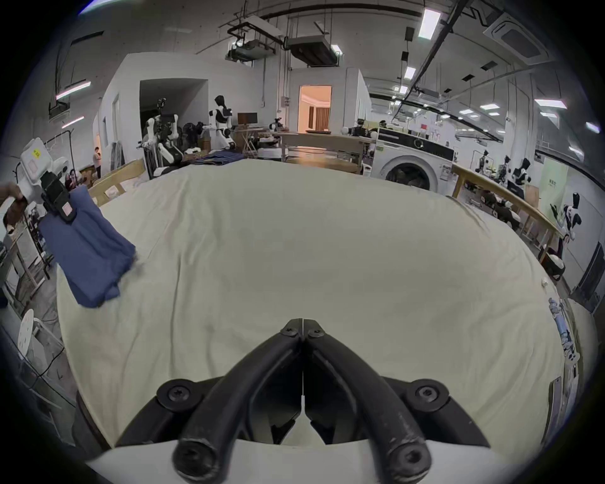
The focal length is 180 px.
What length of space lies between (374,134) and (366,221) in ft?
7.933

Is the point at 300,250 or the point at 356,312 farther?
the point at 300,250

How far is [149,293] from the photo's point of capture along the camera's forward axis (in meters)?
0.197

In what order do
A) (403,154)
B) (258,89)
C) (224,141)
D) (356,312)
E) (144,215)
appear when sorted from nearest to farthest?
(356,312), (144,215), (403,154), (224,141), (258,89)

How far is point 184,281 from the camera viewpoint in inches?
8.91

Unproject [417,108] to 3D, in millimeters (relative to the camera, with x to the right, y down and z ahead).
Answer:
(4578, -5319, 4835)

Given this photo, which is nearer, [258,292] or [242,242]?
[258,292]

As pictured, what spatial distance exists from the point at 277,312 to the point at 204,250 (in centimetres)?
17.9

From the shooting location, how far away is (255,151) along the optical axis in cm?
394.8

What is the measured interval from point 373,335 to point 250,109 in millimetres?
6353

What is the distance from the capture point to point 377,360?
156 mm

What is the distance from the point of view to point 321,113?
538.5 cm

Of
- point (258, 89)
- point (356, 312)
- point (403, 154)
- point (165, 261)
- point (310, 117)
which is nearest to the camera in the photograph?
point (356, 312)

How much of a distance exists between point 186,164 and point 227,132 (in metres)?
1.308

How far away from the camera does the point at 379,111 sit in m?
5.480

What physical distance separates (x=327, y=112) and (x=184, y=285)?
22.968 ft

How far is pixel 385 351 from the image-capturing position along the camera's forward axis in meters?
0.164

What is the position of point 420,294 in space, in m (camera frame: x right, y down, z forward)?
(0.181, 0.080, 0.229)

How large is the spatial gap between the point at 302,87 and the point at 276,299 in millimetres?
6946

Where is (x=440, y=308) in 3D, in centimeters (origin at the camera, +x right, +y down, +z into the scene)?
(20.8, 10.1, 20.5)

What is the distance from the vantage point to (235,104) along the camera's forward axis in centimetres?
401.6

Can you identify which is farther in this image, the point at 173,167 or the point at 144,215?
the point at 173,167

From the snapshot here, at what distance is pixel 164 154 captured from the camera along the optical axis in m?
2.015
